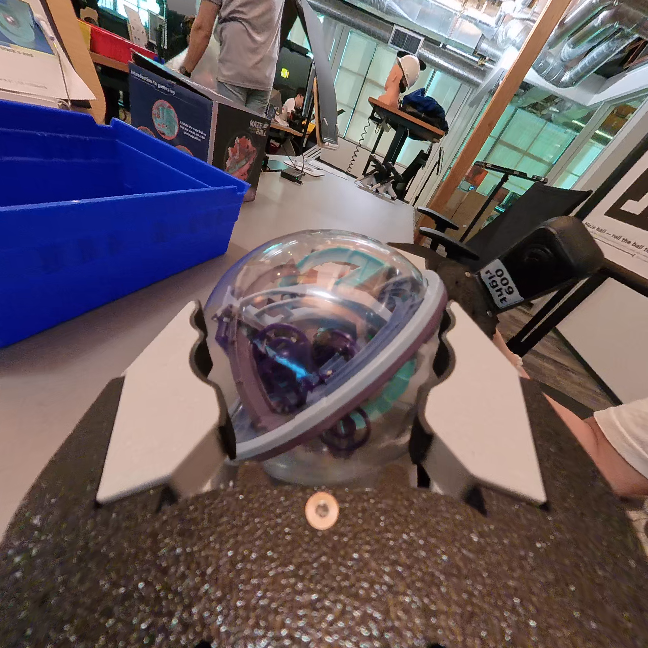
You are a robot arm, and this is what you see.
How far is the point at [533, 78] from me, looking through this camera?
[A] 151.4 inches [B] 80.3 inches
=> A
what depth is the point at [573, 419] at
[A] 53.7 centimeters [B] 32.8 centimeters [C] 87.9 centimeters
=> B
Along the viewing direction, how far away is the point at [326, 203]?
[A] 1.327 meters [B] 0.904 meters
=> B
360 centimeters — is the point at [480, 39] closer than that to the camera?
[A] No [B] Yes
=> A
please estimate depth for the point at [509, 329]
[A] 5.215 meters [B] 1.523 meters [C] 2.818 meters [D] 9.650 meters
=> C
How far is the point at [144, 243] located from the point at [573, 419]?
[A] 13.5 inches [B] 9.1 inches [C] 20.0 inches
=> C
